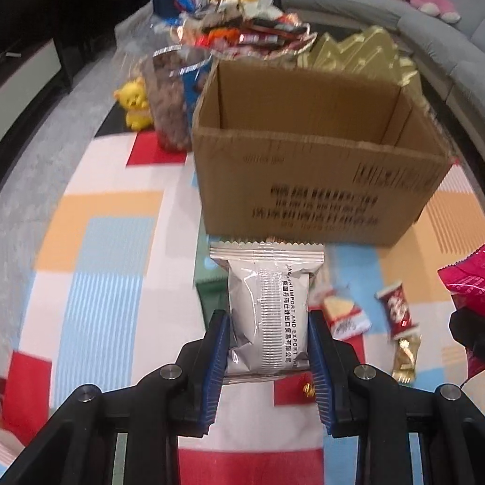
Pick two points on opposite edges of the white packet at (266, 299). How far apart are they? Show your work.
Actual size ≈ 5.4 cm
Edges: (266, 242), (266, 376)
Size in the image = 376 - 242 = 134 px
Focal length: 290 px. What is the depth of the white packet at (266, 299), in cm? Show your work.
Distance from the camera = focal length * actual size / size in the image = 290 * 5.4 / 134 = 11.7 cm
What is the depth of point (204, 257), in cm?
32.5
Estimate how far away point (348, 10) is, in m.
1.291
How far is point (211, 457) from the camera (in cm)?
21.8
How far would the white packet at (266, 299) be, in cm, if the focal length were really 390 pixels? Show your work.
Distance from the camera = focal length * actual size / size in the image = 390 * 5.4 / 134 = 15.7 cm
